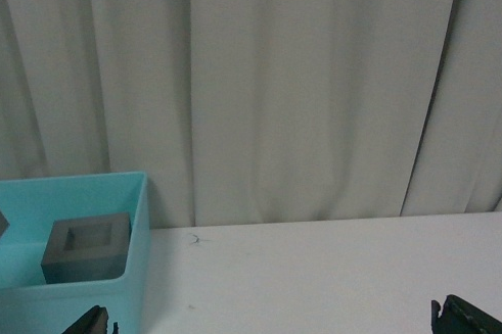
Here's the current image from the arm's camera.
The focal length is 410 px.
What distance lies between the square-recess cube at 87,248 and the tips of the gripper?
roughly 37.3 centimeters

What advance is still needed to bring the fingertips level with the blue box at 14,325?
It's 20.1 centimeters.

Determine the left-right offset of the blue box at 14,325 from the fingertips.
It's 20.4 centimeters to the left.

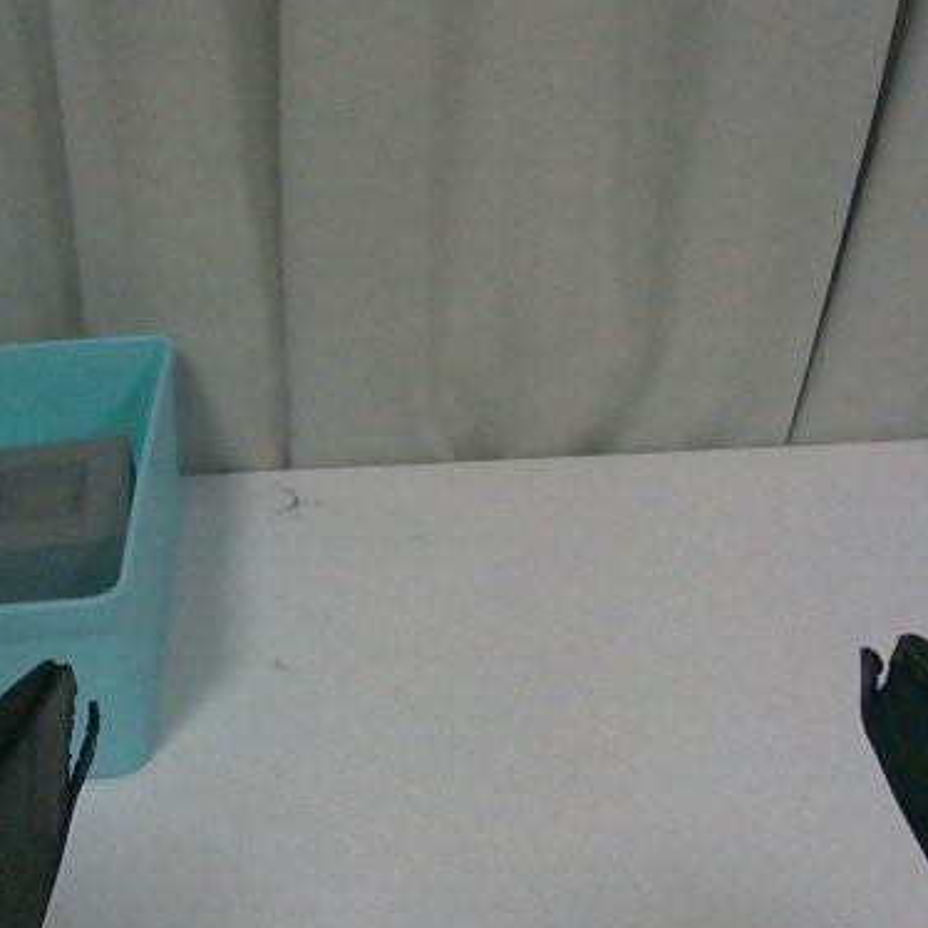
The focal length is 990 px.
What distance lies between the square-recess cube at 26,524 and the tips of the gripper?
roughly 36.9 centimeters

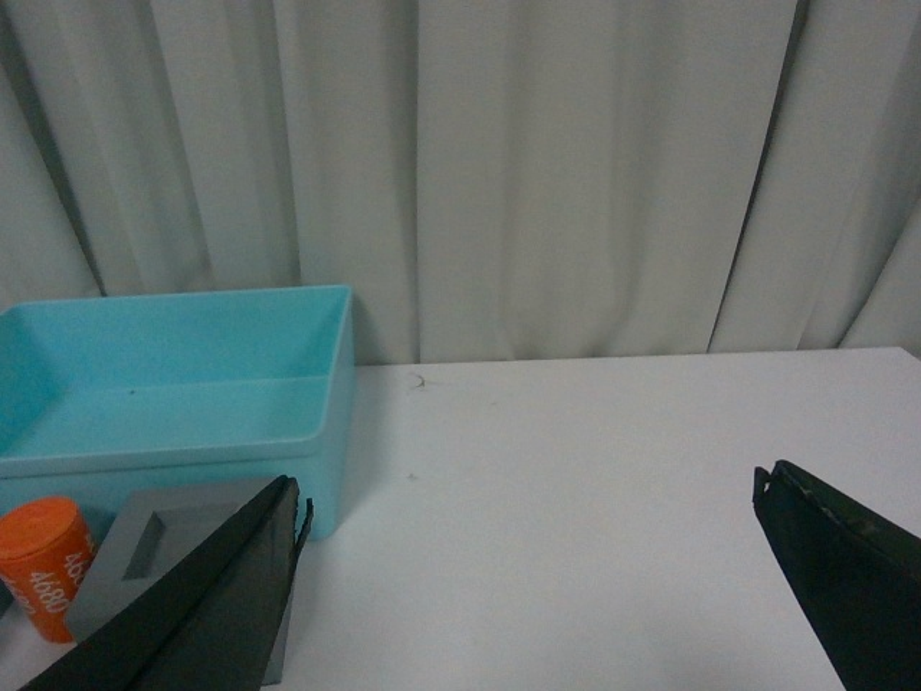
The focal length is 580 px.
What distance lies between the orange cylinder at 46,540 and the tips of the gripper?
roughly 33.7 centimeters

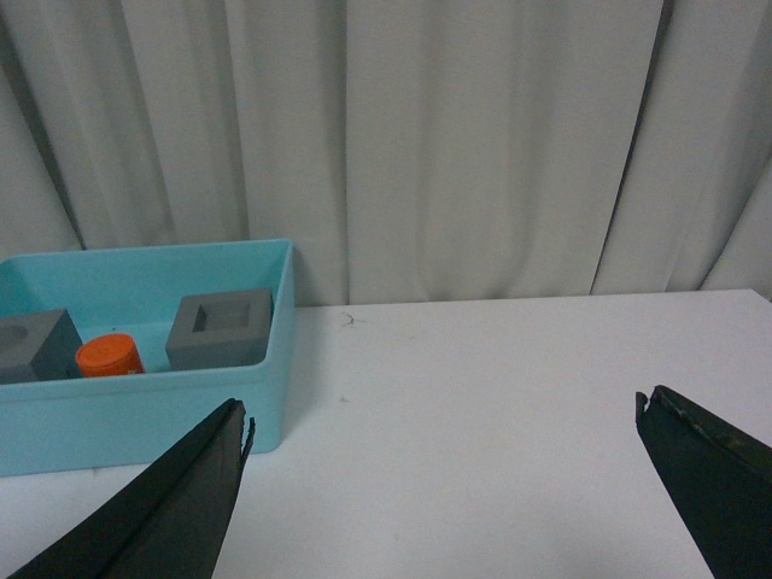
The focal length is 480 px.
What distance lies between the orange cylinder at 111,355 and the tips of the gripper?
roughly 39.2 centimeters

